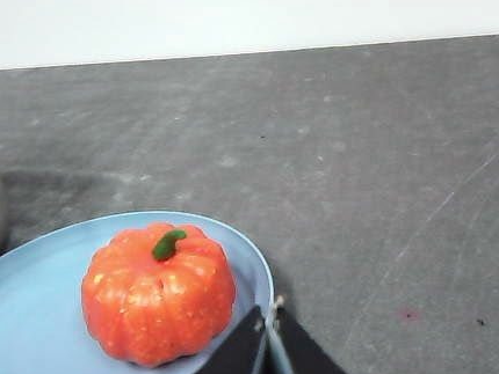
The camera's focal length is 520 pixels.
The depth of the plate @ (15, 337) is 31.5 centimetres.
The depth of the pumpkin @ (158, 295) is 25.6 centimetres.
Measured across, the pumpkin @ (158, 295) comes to 7.8 centimetres.
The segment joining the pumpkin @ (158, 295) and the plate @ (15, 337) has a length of 11.8 centimetres.
